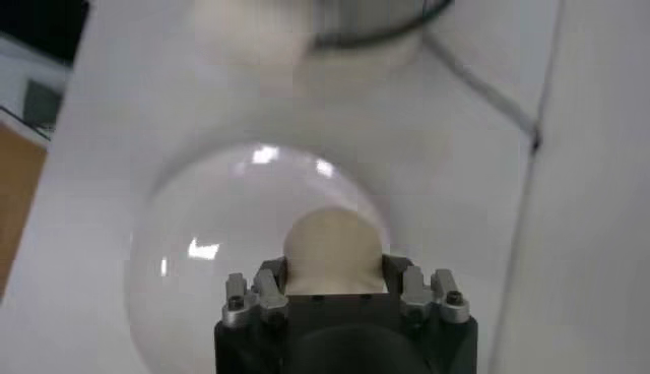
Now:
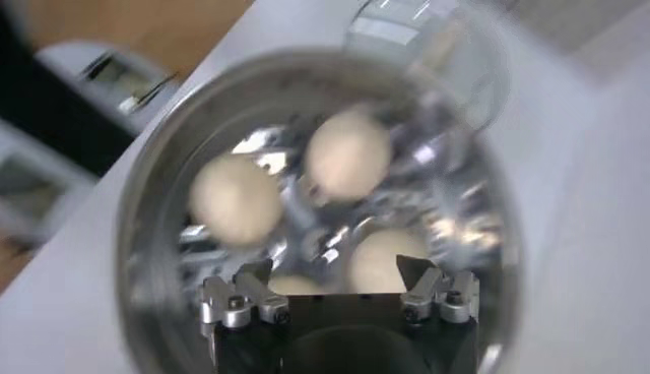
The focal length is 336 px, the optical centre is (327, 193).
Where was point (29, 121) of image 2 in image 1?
[20, 17]
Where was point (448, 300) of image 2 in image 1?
on the gripper
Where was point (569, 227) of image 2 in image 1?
out of view
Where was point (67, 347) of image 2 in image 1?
[137, 122]
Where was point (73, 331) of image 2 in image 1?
[136, 109]
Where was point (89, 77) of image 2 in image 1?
out of view
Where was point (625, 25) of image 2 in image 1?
out of view
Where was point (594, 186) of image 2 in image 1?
out of view
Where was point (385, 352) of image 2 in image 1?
on the gripper
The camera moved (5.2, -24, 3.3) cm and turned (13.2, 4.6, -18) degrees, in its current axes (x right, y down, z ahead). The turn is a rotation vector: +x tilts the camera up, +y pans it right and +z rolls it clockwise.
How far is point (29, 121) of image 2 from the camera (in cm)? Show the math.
Same point in image 1: (20, 17)
Lens distortion: small
With the camera's turn undone = (20, 17) rotated by (-13.2, -4.6, 18) degrees = (65, 15)
Shift in y = 15 - 121 = -106 px
Pixels from centre = 15 - 193 = -178 px
Depth = (focal length · move down - pixels from centre · move ahead) / shift = (336 · (-24) - (-178) · 3.3) / (-106) = (-8064 - (-587.4)) / (-106) = -7476.6 / (-106) = 70.5 cm
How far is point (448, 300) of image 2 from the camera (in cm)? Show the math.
Same point in image 1: it moves with the camera, so can't triangulate
Estimated depth ≈ 15.6 cm
